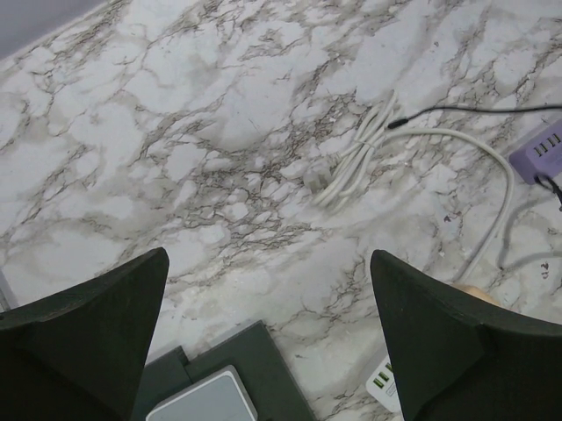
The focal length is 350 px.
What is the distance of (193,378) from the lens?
1.271ft

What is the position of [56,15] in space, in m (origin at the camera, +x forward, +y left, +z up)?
(0.467, 0.312, 0.274)

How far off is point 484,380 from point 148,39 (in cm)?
54.0

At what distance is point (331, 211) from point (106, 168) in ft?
0.97

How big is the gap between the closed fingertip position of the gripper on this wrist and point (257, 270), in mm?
286

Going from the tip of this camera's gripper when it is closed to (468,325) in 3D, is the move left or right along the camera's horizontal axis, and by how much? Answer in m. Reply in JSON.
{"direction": "right", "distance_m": 0.045}

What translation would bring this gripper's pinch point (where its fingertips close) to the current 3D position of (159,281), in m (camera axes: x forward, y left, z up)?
(-0.009, 0.044, -0.009)

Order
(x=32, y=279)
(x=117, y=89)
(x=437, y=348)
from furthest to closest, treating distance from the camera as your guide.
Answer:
(x=117, y=89), (x=32, y=279), (x=437, y=348)

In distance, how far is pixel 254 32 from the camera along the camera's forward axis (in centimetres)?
47.4

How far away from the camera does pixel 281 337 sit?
41.9cm

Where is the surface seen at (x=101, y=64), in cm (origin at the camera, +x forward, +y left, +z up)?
(46.6, 25.0, 20.6)

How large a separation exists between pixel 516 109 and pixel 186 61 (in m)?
0.45

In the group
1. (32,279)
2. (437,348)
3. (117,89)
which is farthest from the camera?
(117,89)

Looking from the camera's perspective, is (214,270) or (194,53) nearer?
(214,270)

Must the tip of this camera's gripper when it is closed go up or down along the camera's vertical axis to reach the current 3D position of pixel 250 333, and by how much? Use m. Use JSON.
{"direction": "down", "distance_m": 0.118}

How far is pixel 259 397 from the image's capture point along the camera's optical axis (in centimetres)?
38.6

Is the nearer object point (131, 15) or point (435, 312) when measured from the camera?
point (435, 312)

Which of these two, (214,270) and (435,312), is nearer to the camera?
(435,312)

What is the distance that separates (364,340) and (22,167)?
49.2cm

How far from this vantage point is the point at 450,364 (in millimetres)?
79

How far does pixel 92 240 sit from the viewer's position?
0.43 metres

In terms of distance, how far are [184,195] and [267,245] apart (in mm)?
124

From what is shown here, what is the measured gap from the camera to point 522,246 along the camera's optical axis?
437 millimetres

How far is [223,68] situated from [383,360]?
0.42m

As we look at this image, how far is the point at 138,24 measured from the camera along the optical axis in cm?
47.5

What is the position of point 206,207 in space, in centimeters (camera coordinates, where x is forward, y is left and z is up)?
(44.0, 9.8, 0.9)

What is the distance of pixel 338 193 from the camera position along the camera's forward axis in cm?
40.2
